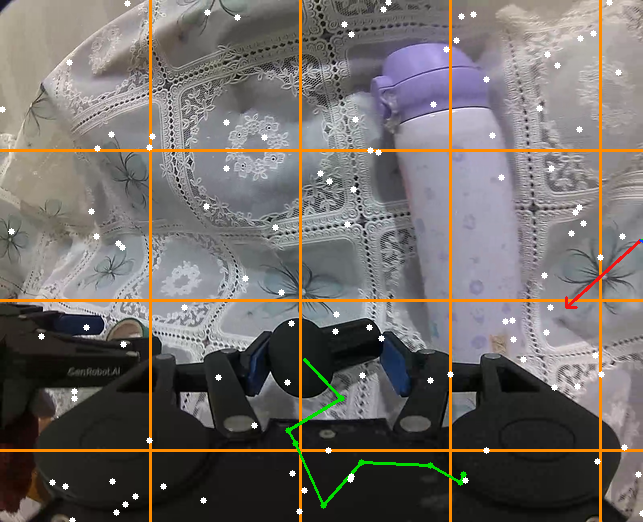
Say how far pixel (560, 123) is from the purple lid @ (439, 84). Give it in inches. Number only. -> 3.2
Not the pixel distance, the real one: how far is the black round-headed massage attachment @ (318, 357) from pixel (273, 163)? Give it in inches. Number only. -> 5.1
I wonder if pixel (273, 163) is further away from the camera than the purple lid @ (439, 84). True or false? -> true
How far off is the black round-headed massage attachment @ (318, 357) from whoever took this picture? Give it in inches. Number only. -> 4.6
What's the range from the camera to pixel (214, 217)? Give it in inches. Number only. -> 8.3
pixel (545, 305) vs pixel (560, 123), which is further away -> pixel (545, 305)
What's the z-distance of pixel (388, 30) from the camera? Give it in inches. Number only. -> 5.2
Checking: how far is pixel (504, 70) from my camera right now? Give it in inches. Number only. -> 5.2
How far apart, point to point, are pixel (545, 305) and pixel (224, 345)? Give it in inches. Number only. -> 9.6
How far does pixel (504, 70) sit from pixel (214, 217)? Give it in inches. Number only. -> 8.8
